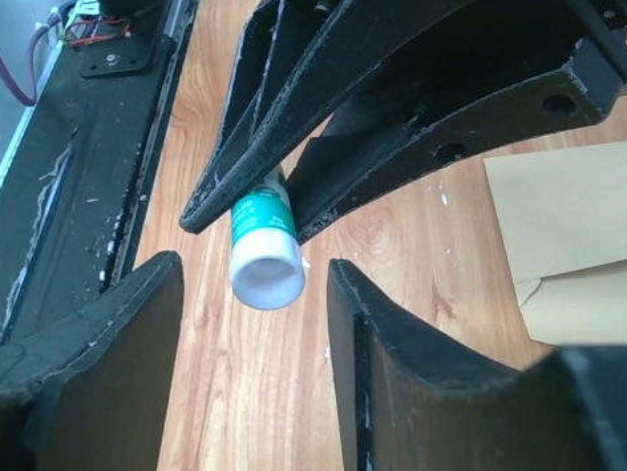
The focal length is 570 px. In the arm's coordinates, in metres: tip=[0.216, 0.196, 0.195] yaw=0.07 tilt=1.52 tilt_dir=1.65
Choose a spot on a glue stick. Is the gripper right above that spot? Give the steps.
Glue stick: pixel (267, 272)
Spot straight below the gripper: (253, 270)
Offset right in the picture ~ 0.004 m
Offset up in the picture ~ 0.000 m
Picture right, in the arm's axes = (cos(yaw), sin(yaw)) = (cos(0.07), sin(0.07)) = (0.998, 0.070)
Picture up, in the arm's axes = (-sin(yaw), cos(yaw)) = (-0.070, 0.998)
Move = offset right * picture right + offset up * picture up = 0.004 * (0.998, 0.070) + 0.000 * (-0.070, 0.998) = (0.004, 0.000) m
Goal = tip + move = (0.216, 0.196) + (0.004, 0.000) = (0.220, 0.196) m
Distance to move = sqrt(0.004**2 + 0.000**2) = 0.004 m
Lined up (within 0.02 m)? 0.004 < 0.02, so yes
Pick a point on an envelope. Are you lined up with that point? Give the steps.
Envelope: pixel (611, 204)
Spot straight below the gripper: (253, 270)
Offset right in the picture ~ 0.175 m
Offset up in the picture ~ 0.127 m
Picture right, in the arm's axes = (cos(yaw), sin(yaw)) = (cos(0.07), sin(0.07)) = (0.998, 0.070)
Picture up, in the arm's axes = (-sin(yaw), cos(yaw)) = (-0.070, 0.998)
Move = offset right * picture right + offset up * picture up = 0.175 * (0.998, 0.070) + 0.127 * (-0.070, 0.998) = (0.166, 0.139) m
Goal = tip + move = (0.216, 0.196) + (0.166, 0.139) = (0.382, 0.335) m
Distance to move = sqrt(0.166**2 + 0.139**2) = 0.217 m
Lined up (within 0.02 m)? 0.217 >= 0.02, so no
